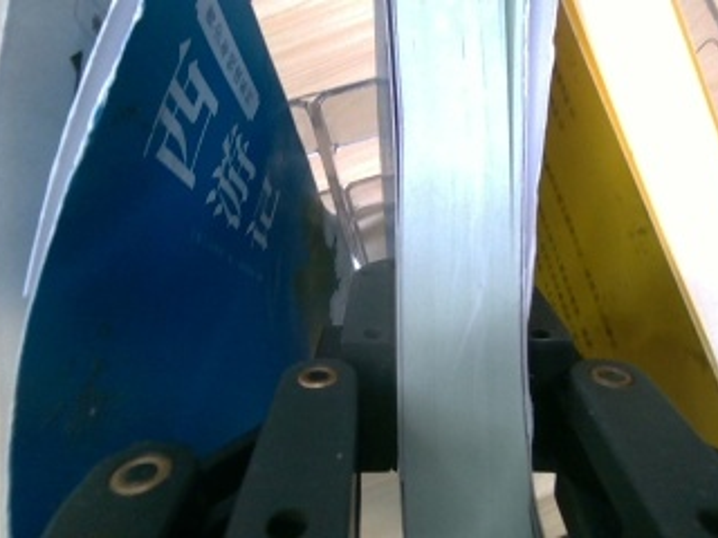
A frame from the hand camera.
In camera coordinates, the yellow book at (633, 247) has a depth of 0.10 m.
In camera coordinates, the blue book at (173, 292) has a depth of 0.09 m.
In camera coordinates, the spot at (476, 198) has a depth of 0.07 m.
In camera coordinates, the spot at (104, 362) has a depth of 0.07 m.
In camera coordinates, the spot at (674, 135) has a depth of 0.09 m.
In camera coordinates, the spot at (604, 297) has a depth of 0.11 m.
